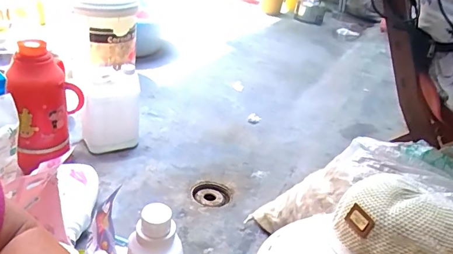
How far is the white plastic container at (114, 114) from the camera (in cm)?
130.2
